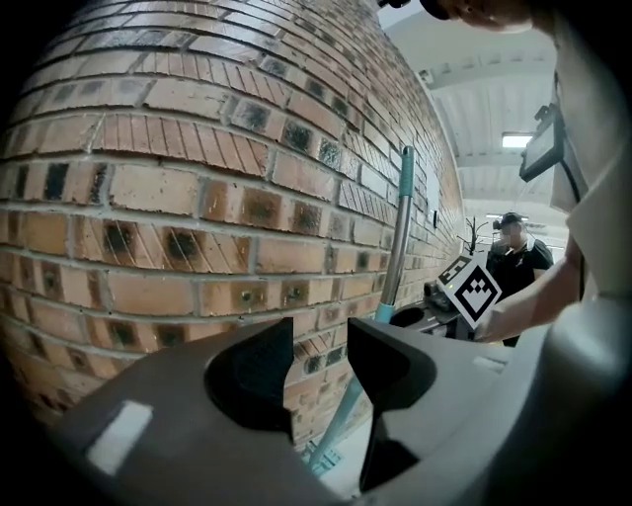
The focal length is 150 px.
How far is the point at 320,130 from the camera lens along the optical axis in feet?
0.712

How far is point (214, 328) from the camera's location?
0.162 metres

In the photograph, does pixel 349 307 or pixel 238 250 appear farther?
pixel 349 307

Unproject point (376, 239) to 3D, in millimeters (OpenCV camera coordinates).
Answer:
(143, -25, 351)

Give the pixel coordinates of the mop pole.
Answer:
(395, 246)

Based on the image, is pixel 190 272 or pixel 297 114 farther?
pixel 297 114

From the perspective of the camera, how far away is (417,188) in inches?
19.72

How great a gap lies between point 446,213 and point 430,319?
4.323 ft

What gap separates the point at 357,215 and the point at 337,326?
9.63 inches

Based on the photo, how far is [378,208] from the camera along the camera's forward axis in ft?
1.122

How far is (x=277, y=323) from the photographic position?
3.28 inches

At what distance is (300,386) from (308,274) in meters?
0.278

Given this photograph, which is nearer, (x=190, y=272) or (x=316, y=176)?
(x=190, y=272)

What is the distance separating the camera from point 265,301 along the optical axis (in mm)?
203

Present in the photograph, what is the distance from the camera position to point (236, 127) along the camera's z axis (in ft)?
0.474

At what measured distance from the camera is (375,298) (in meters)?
0.391

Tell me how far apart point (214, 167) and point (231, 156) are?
25mm

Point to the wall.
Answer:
(178,198)

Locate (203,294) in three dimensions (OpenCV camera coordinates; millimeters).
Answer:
(-141, 55, 153)
